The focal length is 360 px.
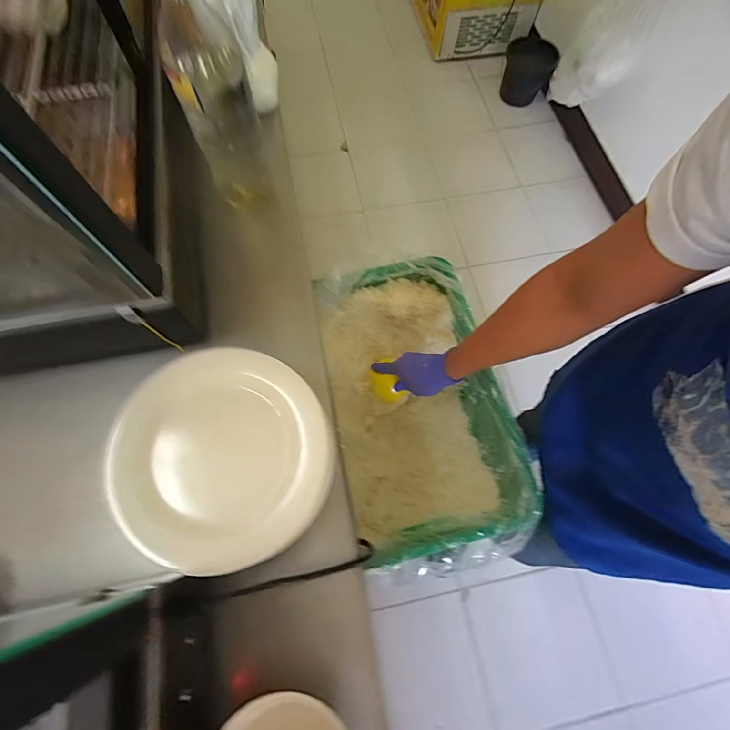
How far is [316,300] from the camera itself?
2.097ft

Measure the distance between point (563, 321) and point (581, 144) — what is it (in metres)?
1.703

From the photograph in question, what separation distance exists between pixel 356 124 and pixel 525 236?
3.057 feet

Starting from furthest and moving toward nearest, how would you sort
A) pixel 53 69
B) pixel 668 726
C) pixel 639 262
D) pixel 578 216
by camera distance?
pixel 578 216
pixel 668 726
pixel 53 69
pixel 639 262

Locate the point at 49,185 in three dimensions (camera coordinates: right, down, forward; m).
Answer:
(-0.227, -0.129, 0.262)

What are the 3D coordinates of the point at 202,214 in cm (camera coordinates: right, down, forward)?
(-26.8, -24.9, 60.4)

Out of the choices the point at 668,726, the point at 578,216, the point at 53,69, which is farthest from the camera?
the point at 578,216

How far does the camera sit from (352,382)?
29.78 inches

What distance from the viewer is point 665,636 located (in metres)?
1.162

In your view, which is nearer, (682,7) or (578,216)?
(682,7)

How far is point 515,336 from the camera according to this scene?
18.22 inches

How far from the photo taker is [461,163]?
5.559 feet

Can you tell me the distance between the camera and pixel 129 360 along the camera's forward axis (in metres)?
0.526

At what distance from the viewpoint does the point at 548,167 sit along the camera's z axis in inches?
66.69

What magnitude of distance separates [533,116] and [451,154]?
48.0cm

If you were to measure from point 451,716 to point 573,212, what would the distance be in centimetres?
191.3

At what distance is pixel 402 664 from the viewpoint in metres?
1.136

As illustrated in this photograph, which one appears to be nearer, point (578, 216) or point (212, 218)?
point (212, 218)

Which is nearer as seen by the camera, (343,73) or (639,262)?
(639,262)

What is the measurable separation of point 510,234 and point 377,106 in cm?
87.0

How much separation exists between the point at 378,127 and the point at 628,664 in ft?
7.344

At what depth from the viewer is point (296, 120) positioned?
1.619 m

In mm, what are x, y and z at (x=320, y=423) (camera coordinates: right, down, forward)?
(-59, 77, 480)
